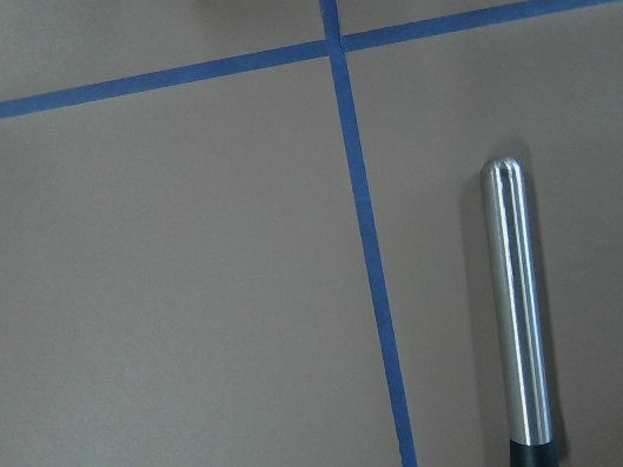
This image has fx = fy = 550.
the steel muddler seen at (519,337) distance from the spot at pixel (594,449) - 10.0 centimetres
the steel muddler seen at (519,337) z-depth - 32.5 centimetres
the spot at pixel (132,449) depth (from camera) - 35.7 centimetres
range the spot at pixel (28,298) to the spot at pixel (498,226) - 29.5 centimetres
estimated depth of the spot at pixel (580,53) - 32.7 centimetres
